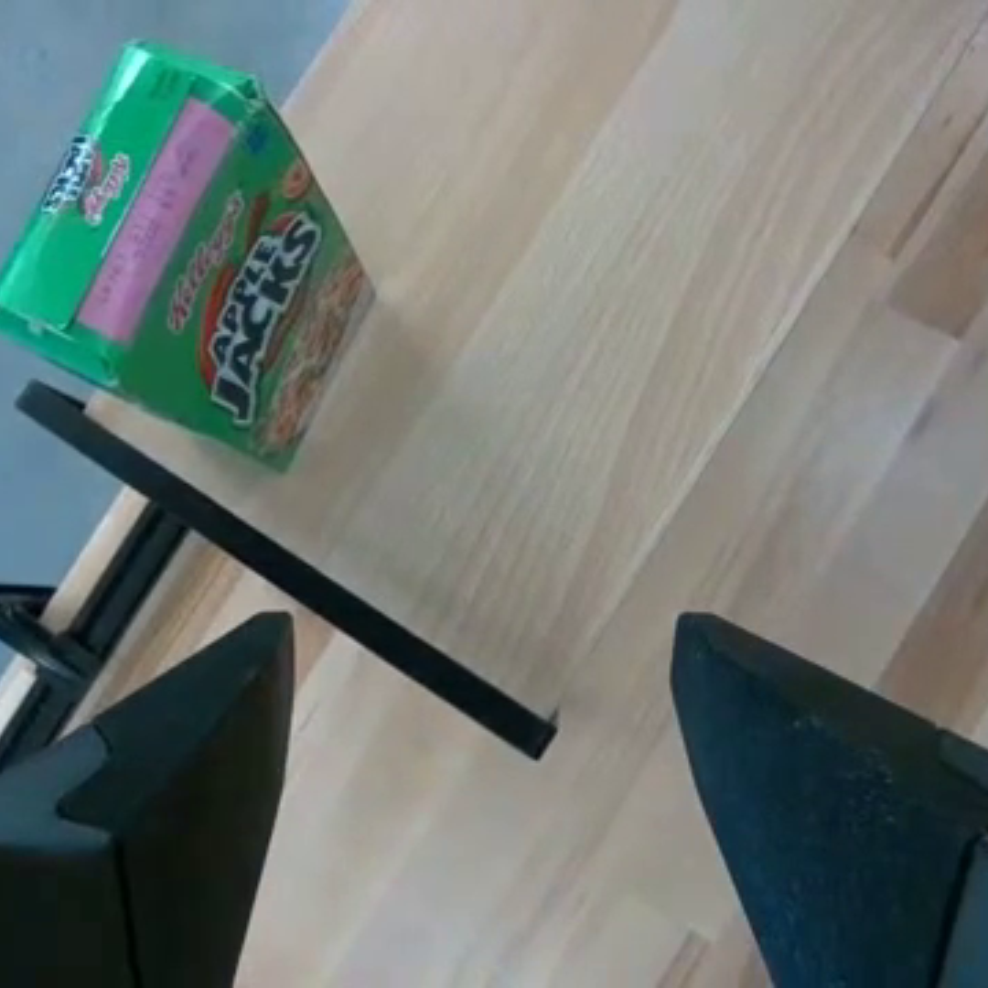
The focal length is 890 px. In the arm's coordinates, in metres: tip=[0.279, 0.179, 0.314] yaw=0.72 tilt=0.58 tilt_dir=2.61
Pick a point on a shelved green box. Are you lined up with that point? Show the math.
Shelved green box: pixel (190, 248)
Going straight down, the gripper lands at: (564, 671)
Offset right in the image: about -0.074 m
Offset up in the image: about 0.092 m
Image right, in the arm's axes = (cos(yaw), sin(yaw)) = (cos(0.72), sin(0.72)) = (0.752, 0.659)
Image up, in the arm's axes = (-sin(yaw), cos(yaw)) = (-0.659, 0.752)
Move = offset right * image right + offset up * image up = -0.074 * (0.752, 0.659) + 0.092 * (-0.659, 0.752) = (-0.116, 0.020) m
New position = tip + move = (0.279, 0.179) + (-0.116, 0.020) = (0.163, 0.199) m
Length of the move = sqrt((-0.116)^2 + 0.020^2) = 0.118 m
Lined up (within 0.02 m)? 0.118 >= 0.02, so no
